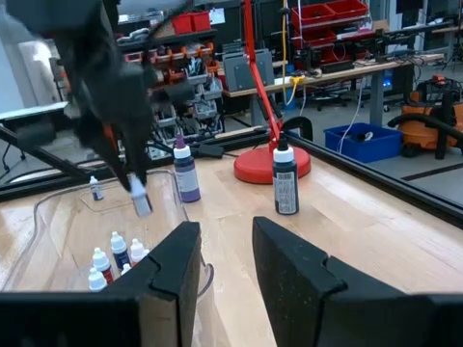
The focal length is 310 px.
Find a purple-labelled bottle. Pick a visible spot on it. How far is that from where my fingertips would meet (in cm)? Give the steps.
Where the fingertips would meet: pixel (227, 227), depth ≈ 10.9 cm
Purple-labelled bottle: pixel (182, 158), depth ≈ 52.7 cm
Ahead = object depth - fingertip depth = 52.7 - 10.9 = 41.8 cm
Right of the fingertips ≈ -3.4 cm
Down from the fingertips ≈ -4.5 cm
Straight-line distance = √(ahead² + right² + down²) = √(41.8² + (-3.4)² + (-4.5)²) = 42.2 cm
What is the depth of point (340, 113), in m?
3.04
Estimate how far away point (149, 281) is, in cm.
6.1
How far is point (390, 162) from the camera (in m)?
2.12
